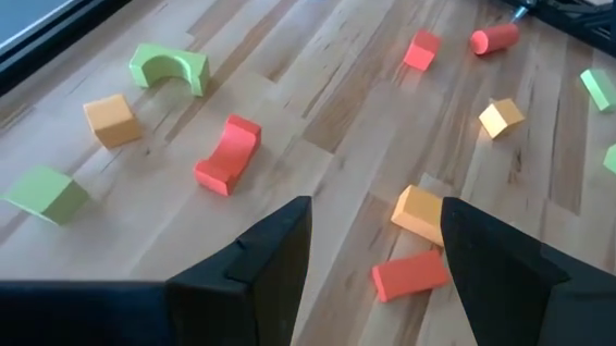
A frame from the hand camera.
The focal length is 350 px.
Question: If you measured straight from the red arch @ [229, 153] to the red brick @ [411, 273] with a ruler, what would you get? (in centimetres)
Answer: around 18.8 centimetres

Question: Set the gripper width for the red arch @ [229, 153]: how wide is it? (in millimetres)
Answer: around 32 millimetres

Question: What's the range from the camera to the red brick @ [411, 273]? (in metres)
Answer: around 0.294 metres

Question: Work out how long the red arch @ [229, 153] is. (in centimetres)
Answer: around 6.8 centimetres

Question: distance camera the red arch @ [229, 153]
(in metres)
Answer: around 0.310 metres

